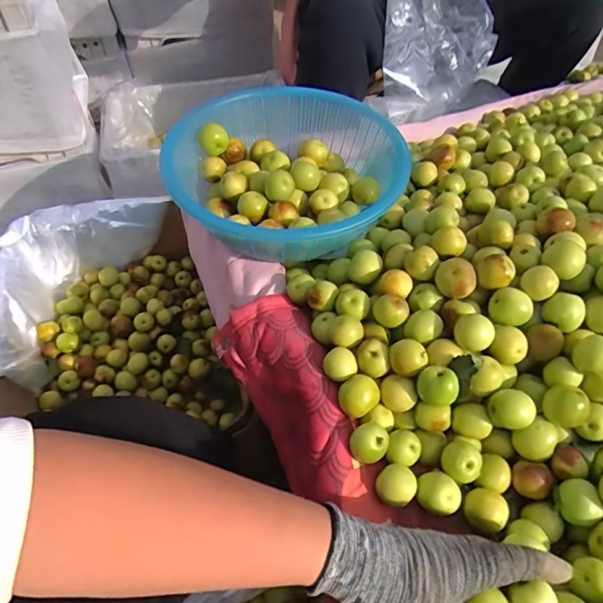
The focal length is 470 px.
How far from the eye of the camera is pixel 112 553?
26.4 cm

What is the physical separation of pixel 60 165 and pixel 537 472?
1009 mm

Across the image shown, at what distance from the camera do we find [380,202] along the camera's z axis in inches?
19.14

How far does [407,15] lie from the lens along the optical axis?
0.825 m

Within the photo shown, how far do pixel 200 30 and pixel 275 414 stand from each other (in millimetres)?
1124

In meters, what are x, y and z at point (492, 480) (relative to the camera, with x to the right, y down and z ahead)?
(0.162, 0.153, 0.401)

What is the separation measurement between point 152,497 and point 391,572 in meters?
0.155

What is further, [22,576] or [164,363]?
[164,363]

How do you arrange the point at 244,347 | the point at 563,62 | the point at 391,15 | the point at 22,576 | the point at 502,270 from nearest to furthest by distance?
1. the point at 22,576
2. the point at 502,270
3. the point at 244,347
4. the point at 391,15
5. the point at 563,62

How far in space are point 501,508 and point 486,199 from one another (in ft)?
1.172

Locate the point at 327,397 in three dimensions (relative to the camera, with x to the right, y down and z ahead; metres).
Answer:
(0.023, 0.087, 0.424)

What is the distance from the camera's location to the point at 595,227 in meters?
0.468

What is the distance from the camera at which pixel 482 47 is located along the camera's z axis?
82.6 centimetres

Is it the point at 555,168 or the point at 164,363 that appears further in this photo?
the point at 164,363

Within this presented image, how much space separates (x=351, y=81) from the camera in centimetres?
85.8

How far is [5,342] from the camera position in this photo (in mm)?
710

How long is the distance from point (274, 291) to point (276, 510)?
264mm

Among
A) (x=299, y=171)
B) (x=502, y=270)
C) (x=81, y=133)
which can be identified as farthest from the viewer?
(x=81, y=133)

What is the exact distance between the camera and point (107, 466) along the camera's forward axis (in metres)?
0.268

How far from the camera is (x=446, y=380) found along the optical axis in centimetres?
39.7

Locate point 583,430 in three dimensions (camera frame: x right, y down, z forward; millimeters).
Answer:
(240, 110, 400)

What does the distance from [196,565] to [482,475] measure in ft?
0.821

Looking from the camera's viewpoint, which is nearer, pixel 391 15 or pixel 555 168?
pixel 555 168
